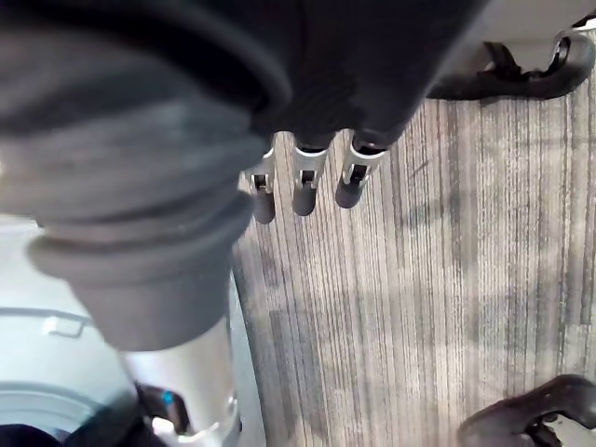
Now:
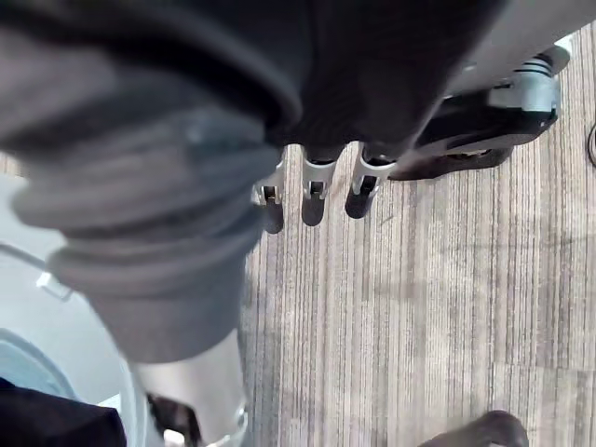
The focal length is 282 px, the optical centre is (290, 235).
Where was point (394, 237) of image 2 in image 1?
[431, 190]
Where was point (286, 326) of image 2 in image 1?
[317, 302]
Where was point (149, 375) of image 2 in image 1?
on the gripper
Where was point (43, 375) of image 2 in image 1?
[69, 406]
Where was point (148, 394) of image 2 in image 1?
on the gripper
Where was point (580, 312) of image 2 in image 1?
out of view
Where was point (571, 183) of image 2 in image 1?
out of view
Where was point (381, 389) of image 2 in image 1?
[427, 359]
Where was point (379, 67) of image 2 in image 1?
on the gripper
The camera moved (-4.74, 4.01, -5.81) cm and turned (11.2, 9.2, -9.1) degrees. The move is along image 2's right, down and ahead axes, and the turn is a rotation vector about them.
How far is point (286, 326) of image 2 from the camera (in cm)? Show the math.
Match in image 1: (317, 302)
Lens distortion: small
Corrected for the turn = (317, 302) rotated by (-11.2, -9.2, 9.1) degrees = (256, 364)
Shift in y = 364 - 326 = 38 px
Pixels from centre = 364 - 235 = 129 px
Depth = (focal length * move down - pixels from centre * move ahead) / shift = (282 * 4.01 - 129 * (-5.81)) / 38 = (1130.82 - (-749.49)) / 38 = 1880.31 / 38 = 49.5 cm
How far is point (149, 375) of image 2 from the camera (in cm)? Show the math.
Match in image 1: it moves with the camera, so can't triangulate
Depth: about 5.0 cm
